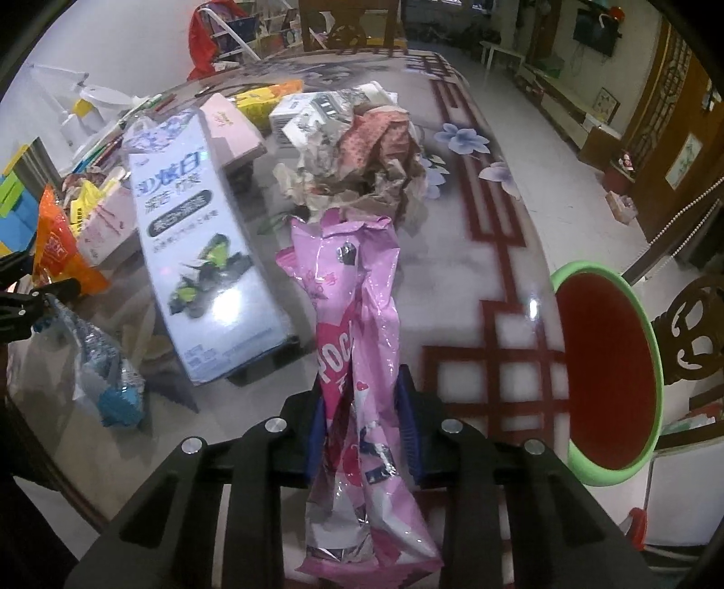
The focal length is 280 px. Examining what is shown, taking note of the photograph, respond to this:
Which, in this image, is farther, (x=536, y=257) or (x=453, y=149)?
(x=453, y=149)

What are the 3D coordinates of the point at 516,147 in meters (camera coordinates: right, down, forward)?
(1.110, -1.133, 1.539)

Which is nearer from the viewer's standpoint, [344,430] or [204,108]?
[344,430]

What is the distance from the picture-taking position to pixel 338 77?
0.334m

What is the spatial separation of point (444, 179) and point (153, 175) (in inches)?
7.90

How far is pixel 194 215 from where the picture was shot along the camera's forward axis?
0.104m

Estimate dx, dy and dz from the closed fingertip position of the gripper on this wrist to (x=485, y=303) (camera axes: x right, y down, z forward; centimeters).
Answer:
(6.9, -3.7, 1.9)

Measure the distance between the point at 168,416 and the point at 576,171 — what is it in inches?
96.35

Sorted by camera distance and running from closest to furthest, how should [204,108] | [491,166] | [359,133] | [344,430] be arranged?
[344,430] → [359,133] → [204,108] → [491,166]

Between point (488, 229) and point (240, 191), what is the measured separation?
194 millimetres

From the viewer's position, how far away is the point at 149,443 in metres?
0.113

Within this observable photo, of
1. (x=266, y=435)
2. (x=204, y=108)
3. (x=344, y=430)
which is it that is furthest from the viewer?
(x=204, y=108)

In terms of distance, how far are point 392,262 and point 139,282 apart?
0.194 meters

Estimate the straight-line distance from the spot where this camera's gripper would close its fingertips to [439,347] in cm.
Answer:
4.2

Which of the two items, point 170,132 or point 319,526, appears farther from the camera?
point 170,132

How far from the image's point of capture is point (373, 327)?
103 mm

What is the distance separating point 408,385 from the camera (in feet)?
0.324

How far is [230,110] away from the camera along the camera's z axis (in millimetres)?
153

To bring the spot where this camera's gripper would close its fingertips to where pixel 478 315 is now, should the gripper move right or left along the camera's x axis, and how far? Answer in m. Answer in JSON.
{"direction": "right", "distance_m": 0.063}

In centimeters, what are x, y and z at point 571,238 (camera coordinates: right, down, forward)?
(112.4, -36.1, 115.4)

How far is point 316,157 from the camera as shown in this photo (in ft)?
0.445

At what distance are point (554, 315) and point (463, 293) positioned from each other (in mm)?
63

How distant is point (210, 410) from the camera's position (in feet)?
0.410

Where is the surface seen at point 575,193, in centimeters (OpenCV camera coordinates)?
(141.2, -74.0, 133.3)

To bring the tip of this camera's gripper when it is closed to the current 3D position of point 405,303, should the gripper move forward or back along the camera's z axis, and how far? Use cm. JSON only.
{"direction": "forward", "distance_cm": 2.0}

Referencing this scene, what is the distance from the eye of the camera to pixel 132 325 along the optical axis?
14.8 cm
